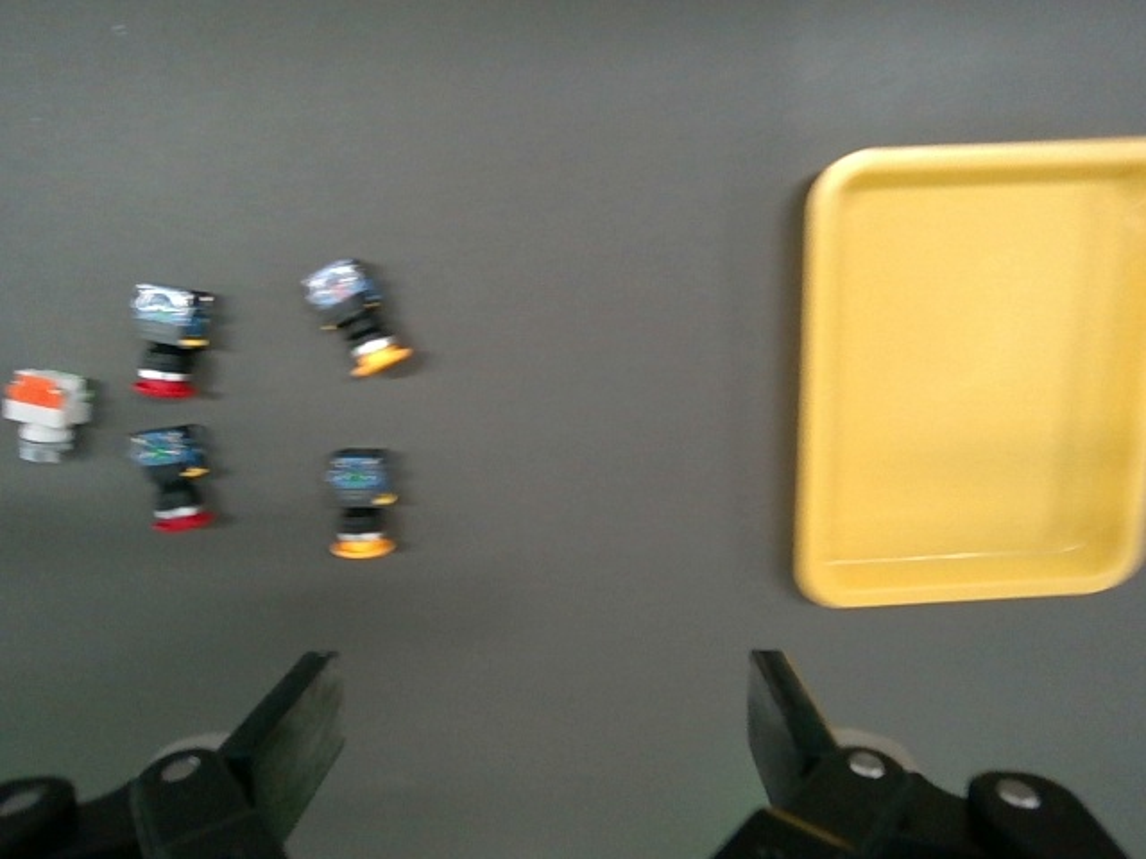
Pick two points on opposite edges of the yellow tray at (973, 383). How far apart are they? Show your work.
Physical size: about 33.4 cm
Opposite edges: (970, 145), (970, 598)
Apparent size = 598 - 145 = 453 px
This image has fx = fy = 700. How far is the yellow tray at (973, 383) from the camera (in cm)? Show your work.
Distance = focal length * physical size / apparent size = 700 * 33.4 / 453 = 51.6 cm
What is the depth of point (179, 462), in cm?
49.9
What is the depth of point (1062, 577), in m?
0.537
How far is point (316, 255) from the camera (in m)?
0.494
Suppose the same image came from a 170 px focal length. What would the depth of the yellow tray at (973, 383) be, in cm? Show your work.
Distance = focal length * physical size / apparent size = 170 * 33.4 / 453 = 12.5 cm
